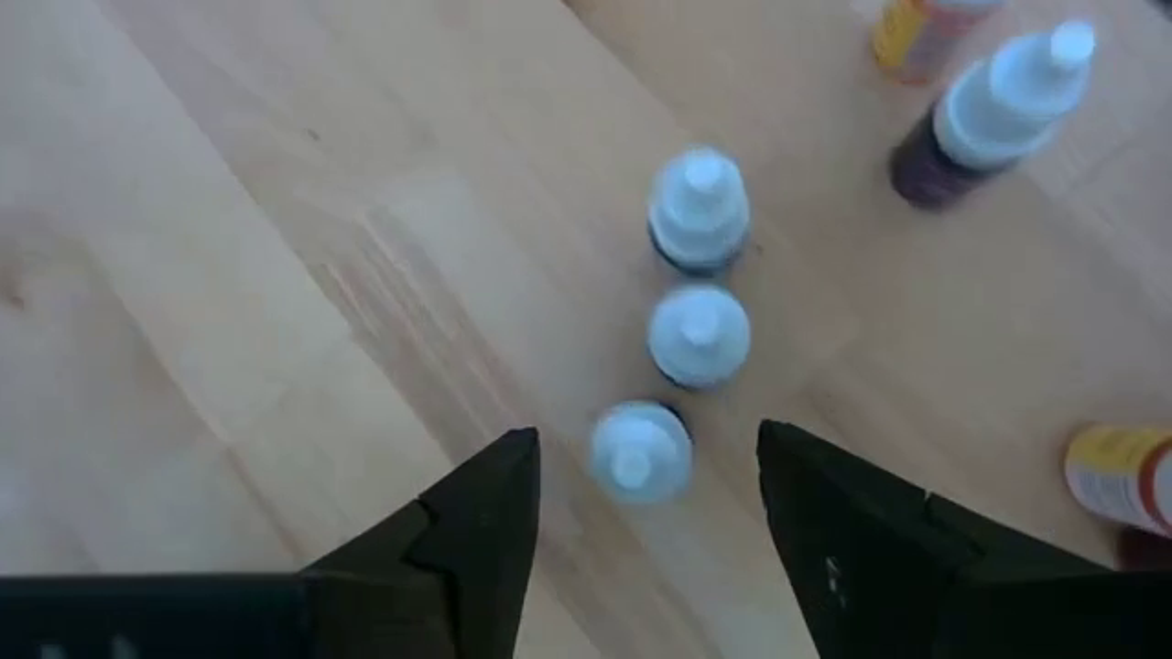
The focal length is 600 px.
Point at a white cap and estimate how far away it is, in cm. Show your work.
Position in the image: (698, 328)
Opposite edges: (699, 284), (699, 387)
Span in the image = 387 - 284 = 103 px
True span ≈ 1.7 cm
Depth = focal length × true span / span in the image = 600 × 1.7 / 103 = 9.9 cm
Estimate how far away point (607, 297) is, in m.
0.139
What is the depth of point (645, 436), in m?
0.094
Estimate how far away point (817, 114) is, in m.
0.135
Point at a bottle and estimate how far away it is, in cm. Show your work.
Position in the image: (995, 119)
Opposite edges: (968, 70), (1024, 156)
Span in the image = √((1024 - 968)² + (156 - 70)²) = 103 px
True span ≈ 1.7 cm
Depth = focal length × true span / span in the image = 600 × 1.7 / 103 = 9.9 cm
